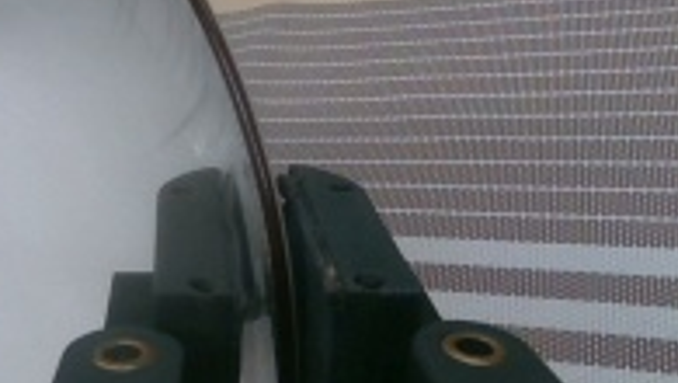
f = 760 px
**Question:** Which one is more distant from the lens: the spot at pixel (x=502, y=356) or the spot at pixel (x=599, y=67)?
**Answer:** I think the spot at pixel (x=599, y=67).

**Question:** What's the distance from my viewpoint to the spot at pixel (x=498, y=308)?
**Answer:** 26.3 cm.

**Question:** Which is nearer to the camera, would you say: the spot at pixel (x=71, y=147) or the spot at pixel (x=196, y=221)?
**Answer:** The spot at pixel (x=196, y=221) is in front.

